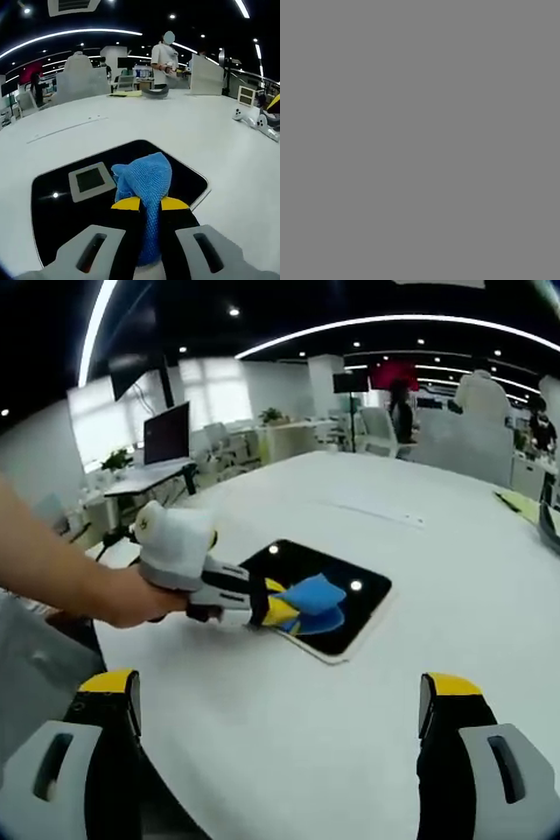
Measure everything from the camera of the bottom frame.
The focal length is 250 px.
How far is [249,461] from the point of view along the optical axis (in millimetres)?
4303

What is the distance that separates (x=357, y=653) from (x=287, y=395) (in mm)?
6340

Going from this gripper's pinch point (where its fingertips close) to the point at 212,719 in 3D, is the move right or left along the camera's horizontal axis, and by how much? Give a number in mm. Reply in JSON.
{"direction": "left", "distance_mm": 70}

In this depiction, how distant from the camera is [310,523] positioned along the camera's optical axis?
51.4cm

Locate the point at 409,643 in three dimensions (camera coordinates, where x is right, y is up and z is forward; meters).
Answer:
(0.148, -0.094, 0.243)

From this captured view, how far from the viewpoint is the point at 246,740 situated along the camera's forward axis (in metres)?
0.180

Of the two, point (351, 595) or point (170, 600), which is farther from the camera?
point (351, 595)

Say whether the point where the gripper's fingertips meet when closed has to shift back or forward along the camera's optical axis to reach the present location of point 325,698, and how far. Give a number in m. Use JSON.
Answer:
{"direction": "forward", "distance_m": 0.083}

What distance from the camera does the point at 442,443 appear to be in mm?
801

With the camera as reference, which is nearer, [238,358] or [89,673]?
[89,673]

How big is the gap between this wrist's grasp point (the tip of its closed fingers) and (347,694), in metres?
0.125

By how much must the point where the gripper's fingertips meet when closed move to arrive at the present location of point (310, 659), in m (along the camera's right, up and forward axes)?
(0.029, -0.049, 0.123)

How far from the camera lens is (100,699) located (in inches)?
2.61

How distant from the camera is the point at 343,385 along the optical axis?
3.036m

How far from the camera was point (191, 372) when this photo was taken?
139.18 inches

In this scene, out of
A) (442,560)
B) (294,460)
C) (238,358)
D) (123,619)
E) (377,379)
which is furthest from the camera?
(238,358)

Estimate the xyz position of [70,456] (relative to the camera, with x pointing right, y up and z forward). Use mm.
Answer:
(-3401, 1740, 2670)

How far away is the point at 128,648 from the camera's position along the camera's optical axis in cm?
28.3

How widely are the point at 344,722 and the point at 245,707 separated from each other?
9.7 centimetres

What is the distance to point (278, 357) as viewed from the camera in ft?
14.685

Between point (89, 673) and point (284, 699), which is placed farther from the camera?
point (89, 673)

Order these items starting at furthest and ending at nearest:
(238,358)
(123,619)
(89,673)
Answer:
(238,358) → (89,673) → (123,619)

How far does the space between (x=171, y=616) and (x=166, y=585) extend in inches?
5.56

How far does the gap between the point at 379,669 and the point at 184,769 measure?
0.718 ft

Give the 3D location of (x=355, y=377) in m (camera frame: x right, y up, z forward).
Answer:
(1.164, 2.748, 2.835)

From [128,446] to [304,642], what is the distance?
4563 millimetres

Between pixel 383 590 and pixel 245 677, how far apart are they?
20.7 cm
